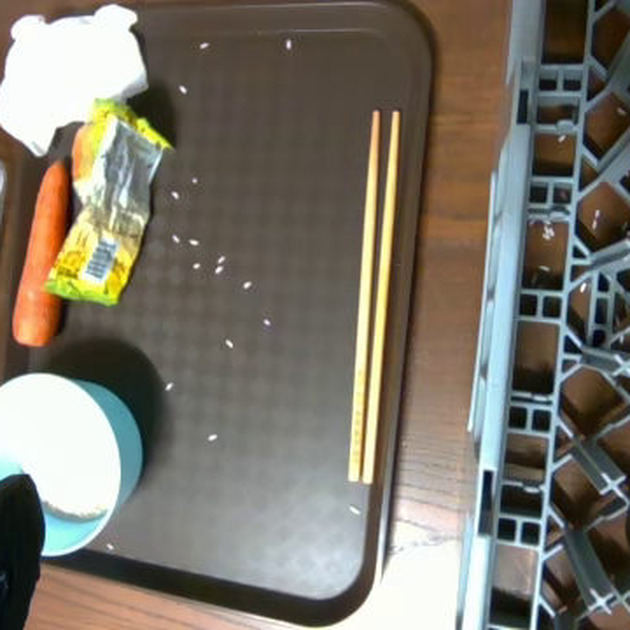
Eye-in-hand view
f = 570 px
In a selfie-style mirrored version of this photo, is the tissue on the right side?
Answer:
Yes.
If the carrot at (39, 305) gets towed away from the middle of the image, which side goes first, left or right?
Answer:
Left.
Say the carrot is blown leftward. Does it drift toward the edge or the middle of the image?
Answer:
The edge.
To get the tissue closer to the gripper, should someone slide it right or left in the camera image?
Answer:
Right.
